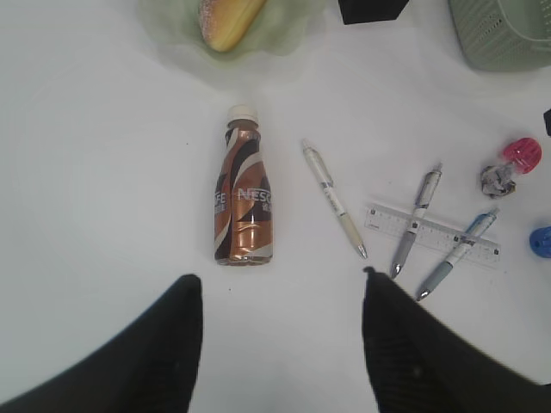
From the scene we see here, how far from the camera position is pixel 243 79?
48.7cm

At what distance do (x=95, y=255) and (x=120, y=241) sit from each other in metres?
0.026

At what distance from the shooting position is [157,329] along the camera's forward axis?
87 millimetres

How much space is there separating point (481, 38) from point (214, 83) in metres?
0.314

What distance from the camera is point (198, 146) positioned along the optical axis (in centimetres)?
46.2

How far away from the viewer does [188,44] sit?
0.483m

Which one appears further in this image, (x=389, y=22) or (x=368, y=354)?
(x=389, y=22)

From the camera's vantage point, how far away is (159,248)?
0.434 metres

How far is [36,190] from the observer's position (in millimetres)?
426

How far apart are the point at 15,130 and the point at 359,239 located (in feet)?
1.229

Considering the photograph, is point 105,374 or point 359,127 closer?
point 105,374

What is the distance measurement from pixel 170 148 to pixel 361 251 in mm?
235

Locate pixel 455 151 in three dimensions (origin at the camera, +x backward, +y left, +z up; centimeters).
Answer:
(-51.4, -21.6, 5.1)

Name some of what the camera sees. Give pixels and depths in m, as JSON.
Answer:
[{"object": "coffee", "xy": [243, 202], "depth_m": 0.401}]

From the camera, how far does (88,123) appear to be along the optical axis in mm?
448

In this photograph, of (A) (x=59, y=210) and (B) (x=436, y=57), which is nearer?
(A) (x=59, y=210)

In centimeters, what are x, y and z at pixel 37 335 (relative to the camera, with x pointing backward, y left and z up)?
(-40.0, 22.4, -13.4)

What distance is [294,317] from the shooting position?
1.453ft
